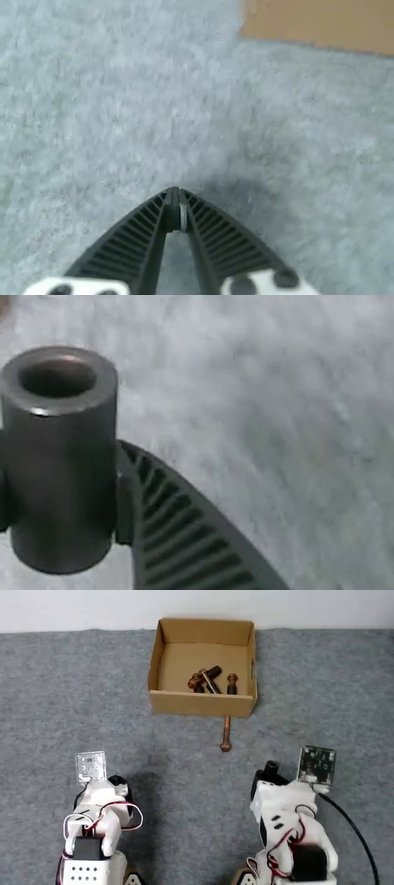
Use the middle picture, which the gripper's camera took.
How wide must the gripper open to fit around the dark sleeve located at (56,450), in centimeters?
2.0 cm.
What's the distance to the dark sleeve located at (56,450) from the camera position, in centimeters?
11.3 cm.
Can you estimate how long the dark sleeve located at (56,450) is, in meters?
0.042 m.
